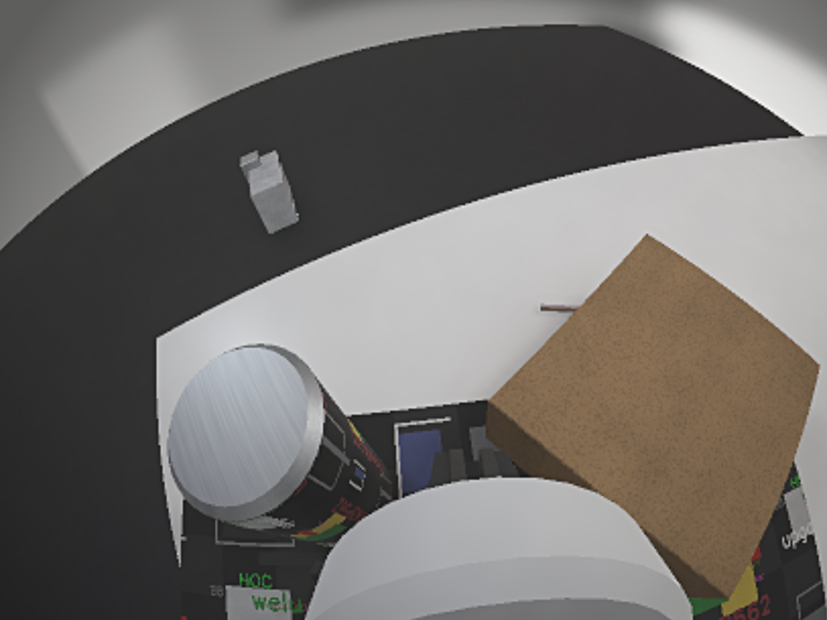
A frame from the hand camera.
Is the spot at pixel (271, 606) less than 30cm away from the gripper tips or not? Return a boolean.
True
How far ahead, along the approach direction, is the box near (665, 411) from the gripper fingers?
2.6cm or so.
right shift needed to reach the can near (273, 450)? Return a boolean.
False
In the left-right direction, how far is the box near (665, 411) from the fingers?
10.1cm to the right to line up with the box near (665, 411).
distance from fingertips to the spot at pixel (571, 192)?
31.2cm from the fingertips.
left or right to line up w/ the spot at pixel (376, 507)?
Left, that's it.
